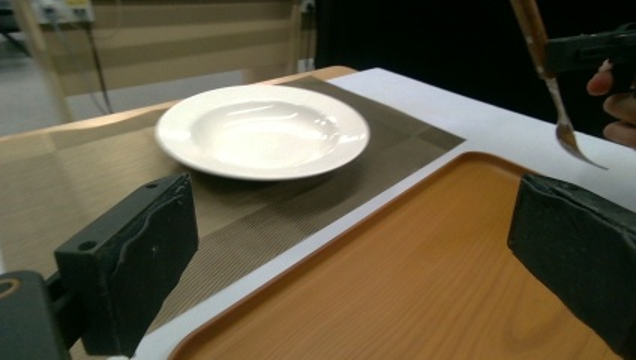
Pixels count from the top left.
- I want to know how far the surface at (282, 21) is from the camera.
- Around 71.7 in.
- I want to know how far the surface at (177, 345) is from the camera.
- Around 6.6 in.
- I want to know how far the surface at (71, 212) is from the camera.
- Around 10.2 in.
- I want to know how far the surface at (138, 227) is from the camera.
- Around 2.6 in.
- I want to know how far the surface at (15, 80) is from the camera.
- Around 79.4 in.
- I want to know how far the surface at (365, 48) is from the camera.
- Around 57.2 in.
